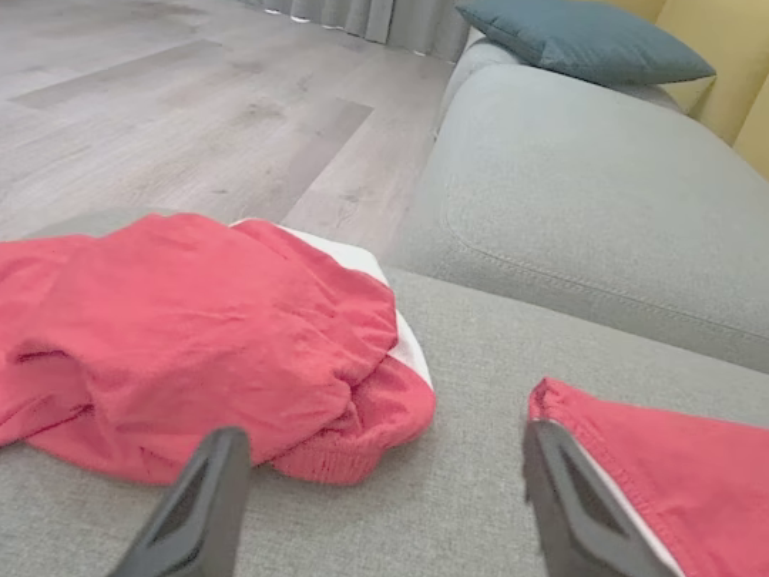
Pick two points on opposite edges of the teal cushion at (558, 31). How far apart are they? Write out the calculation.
True size ≈ 63.6 cm
Endpoints: (461, 3), (710, 75)
Size in the image = √((710 − 461)² + (75 − 3)²) = 259 px
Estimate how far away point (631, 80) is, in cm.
161.6
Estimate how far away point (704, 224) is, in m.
0.743
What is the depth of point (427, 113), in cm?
242.6
